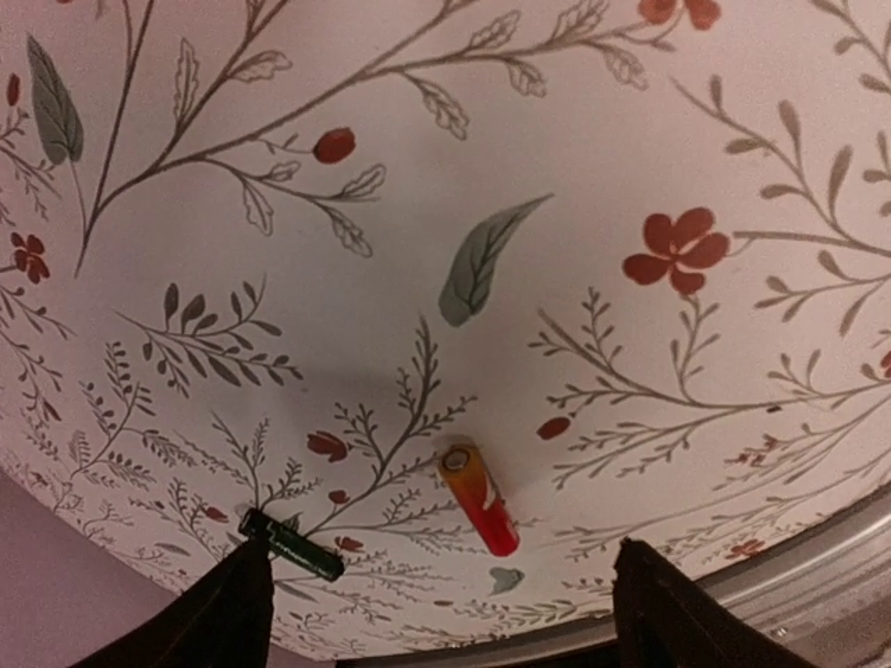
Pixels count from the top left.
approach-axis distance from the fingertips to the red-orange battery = 0.022 m.
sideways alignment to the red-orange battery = 0.005 m to the right.
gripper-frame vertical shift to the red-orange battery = 0.009 m up.
